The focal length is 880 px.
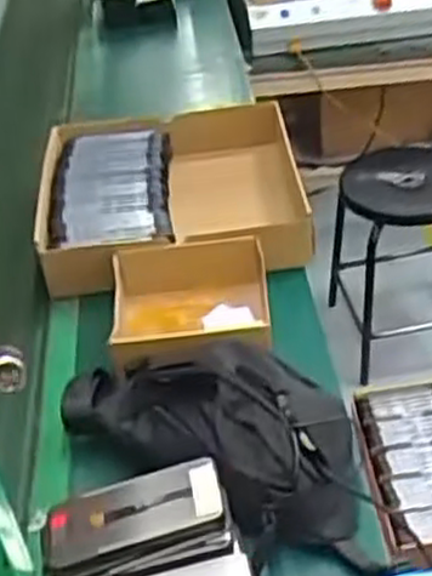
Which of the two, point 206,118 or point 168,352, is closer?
point 168,352

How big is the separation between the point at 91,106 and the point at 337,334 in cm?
79.9

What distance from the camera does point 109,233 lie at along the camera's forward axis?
1.224 m

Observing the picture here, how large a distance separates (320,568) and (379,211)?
52.85 inches

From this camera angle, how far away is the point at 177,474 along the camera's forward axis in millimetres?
828

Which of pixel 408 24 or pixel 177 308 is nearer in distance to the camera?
pixel 177 308

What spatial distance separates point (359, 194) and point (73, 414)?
121.3cm

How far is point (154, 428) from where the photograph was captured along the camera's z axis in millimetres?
923

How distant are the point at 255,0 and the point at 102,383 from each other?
1.567 m

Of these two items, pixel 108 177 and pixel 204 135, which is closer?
pixel 108 177

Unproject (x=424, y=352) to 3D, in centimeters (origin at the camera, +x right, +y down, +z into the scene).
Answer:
(52.8, 16.3, 220.5)

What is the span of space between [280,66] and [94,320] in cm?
125.5

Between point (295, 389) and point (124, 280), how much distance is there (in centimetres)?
38.9

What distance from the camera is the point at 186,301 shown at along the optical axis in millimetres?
1209

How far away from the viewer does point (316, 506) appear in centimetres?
83.5

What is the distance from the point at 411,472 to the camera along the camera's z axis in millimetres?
1483

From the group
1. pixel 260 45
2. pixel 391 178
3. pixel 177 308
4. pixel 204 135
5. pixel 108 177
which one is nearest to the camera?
pixel 177 308

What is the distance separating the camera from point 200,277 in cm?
119.8

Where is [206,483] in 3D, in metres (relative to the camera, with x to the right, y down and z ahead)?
(-0.008, 0.178, 0.805)

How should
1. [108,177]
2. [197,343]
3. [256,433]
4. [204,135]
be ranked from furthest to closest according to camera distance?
[204,135] > [108,177] > [197,343] > [256,433]

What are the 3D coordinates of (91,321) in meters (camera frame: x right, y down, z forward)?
(-0.161, 0.045, 1.173)

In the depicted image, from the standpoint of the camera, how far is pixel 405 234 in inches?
94.11

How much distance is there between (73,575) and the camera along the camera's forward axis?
779mm
